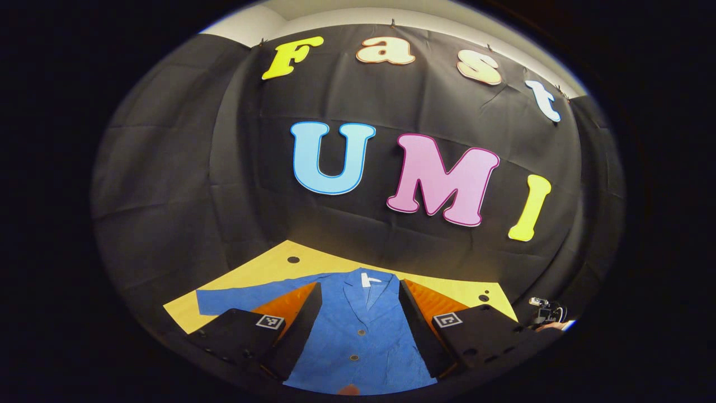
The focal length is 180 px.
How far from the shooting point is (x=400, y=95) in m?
0.493

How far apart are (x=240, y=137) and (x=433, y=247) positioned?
1.064 metres

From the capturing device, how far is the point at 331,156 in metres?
0.626

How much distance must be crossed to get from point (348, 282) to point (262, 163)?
69.9 centimetres

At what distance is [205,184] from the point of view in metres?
0.650

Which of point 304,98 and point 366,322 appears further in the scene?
point 304,98

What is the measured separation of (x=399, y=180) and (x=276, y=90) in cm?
72.0

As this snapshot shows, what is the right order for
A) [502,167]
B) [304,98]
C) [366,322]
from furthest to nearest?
[304,98], [502,167], [366,322]

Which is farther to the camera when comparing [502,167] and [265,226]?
[265,226]

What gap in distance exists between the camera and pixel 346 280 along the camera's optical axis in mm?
599

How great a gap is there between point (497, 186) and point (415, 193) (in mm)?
305

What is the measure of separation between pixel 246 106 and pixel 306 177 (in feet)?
1.878

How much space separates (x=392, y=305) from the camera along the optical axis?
0.435 metres

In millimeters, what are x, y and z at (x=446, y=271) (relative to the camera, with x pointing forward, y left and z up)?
(651, -383, -322)

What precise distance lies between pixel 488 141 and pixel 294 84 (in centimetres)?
79.9

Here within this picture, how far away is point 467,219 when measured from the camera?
0.542 m

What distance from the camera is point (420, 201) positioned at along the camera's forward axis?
58.4 cm

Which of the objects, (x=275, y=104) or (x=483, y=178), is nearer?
(x=483, y=178)

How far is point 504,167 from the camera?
1.467 feet

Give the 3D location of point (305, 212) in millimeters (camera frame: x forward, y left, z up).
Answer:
(762, 227, -37)

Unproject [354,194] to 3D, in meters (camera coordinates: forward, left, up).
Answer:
(0.655, 0.009, 0.046)

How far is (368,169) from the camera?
1.985 feet

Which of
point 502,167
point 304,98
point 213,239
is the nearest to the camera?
point 502,167
